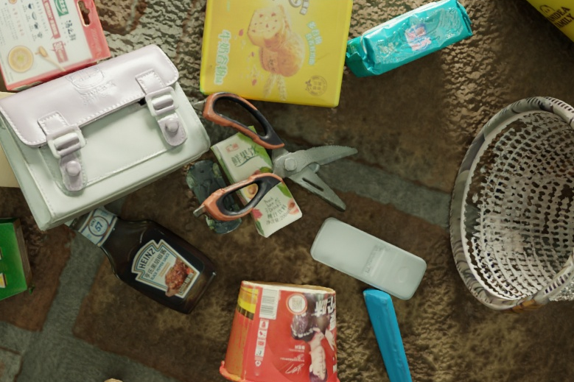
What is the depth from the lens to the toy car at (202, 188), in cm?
80.1
